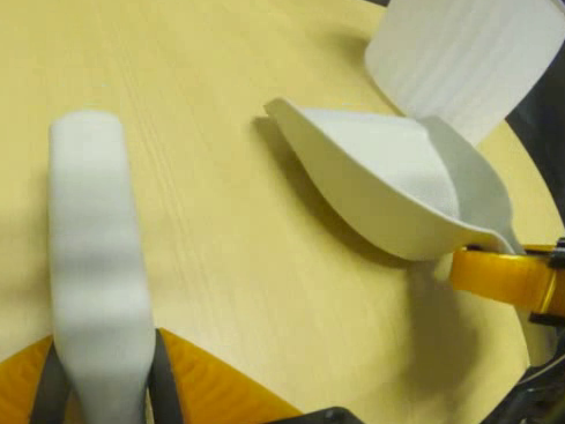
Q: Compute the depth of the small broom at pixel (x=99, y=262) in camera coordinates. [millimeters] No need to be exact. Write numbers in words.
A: One hundred eight millimetres
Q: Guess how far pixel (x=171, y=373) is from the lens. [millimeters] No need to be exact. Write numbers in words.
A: One hundred twelve millimetres
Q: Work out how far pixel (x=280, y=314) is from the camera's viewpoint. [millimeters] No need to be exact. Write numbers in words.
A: One hundred ninety-eight millimetres
